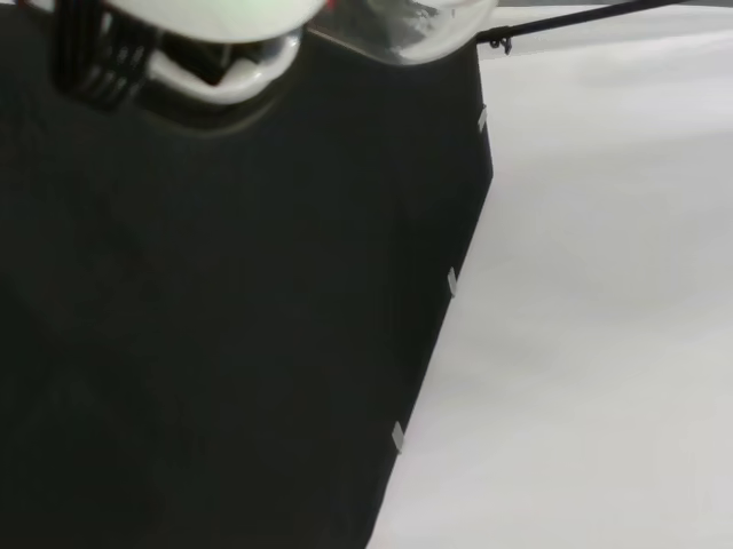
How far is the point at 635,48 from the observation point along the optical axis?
116.7cm

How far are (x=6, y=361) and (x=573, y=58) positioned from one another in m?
1.098

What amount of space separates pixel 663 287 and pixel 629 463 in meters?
0.231

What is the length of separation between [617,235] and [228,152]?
1.921 feet

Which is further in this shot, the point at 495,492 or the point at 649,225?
the point at 649,225

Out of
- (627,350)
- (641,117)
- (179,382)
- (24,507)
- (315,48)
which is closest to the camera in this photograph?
(24,507)

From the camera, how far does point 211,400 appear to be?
0.480m

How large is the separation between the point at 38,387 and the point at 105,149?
12.8 cm

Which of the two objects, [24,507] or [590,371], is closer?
[24,507]

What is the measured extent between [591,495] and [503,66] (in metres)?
0.831

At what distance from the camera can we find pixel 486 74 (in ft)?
4.129

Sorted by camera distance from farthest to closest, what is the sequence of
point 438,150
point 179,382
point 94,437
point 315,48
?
point 438,150
point 315,48
point 179,382
point 94,437

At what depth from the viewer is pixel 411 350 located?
0.840 m

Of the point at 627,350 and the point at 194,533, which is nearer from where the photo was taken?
the point at 194,533

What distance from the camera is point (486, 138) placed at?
107.6 centimetres

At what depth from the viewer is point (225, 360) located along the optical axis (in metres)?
0.492

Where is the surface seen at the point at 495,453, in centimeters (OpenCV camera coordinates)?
(13.1, 18.6, 73.3)

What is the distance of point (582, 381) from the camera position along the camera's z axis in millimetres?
759

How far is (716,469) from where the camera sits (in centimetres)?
65.1

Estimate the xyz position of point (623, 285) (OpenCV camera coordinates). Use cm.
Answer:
(30.0, 1.2, 83.3)

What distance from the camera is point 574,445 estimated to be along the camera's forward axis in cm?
71.2

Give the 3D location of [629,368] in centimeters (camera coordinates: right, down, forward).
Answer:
(27.7, 10.0, 75.2)

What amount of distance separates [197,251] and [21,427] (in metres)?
0.155
